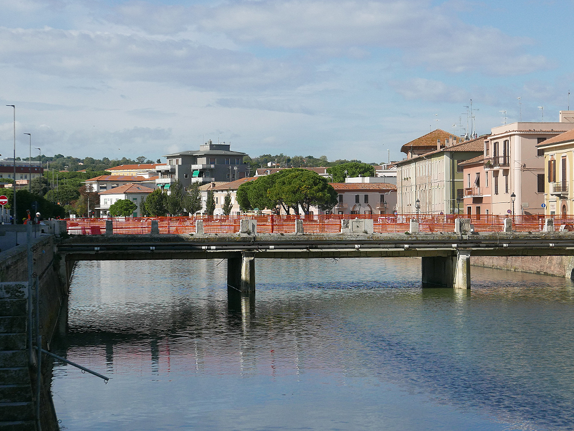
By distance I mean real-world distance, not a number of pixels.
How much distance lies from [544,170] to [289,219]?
3692 cm

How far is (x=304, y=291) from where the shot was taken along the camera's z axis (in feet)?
165

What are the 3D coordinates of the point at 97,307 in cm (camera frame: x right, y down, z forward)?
(-1030, 502, 4382)

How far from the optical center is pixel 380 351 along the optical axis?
30587 millimetres

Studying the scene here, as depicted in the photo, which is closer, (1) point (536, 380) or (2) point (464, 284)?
(1) point (536, 380)

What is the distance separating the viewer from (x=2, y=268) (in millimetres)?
21255

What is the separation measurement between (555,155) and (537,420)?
5593 centimetres

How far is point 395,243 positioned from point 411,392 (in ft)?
77.5

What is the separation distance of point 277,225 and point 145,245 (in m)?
8.26

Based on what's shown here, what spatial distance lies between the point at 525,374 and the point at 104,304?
26565 mm

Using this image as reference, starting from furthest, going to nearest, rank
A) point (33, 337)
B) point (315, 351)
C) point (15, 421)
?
point (315, 351) → point (33, 337) → point (15, 421)

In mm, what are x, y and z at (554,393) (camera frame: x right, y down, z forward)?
(7911, 5261, 23499)

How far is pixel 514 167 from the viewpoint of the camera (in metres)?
78.7

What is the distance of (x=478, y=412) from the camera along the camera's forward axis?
858 inches

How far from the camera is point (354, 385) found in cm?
2528

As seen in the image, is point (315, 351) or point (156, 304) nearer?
point (315, 351)

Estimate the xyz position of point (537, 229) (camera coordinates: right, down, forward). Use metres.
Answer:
(16.21, 0.91, 51.52)

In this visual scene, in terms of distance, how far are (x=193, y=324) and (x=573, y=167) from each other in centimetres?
4377

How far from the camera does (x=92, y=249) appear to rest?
150 feet

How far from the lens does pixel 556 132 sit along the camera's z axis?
260ft

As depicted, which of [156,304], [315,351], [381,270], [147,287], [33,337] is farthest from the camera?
[381,270]

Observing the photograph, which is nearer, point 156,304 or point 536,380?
point 536,380

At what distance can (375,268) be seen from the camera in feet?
233
